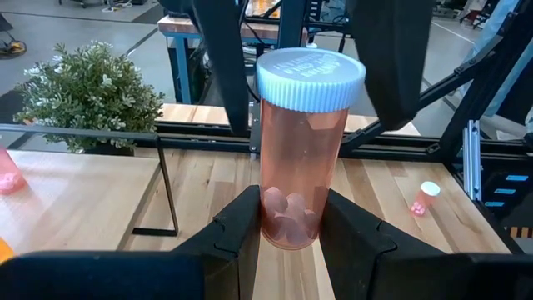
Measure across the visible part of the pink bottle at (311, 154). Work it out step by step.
Actual span ≈ 6.6 cm
Endpoints: (311, 49), (311, 243)
Span in the image = 243 - 49 = 194 px
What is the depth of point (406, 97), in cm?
8.5
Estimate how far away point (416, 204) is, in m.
0.47
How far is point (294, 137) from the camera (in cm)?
7.3
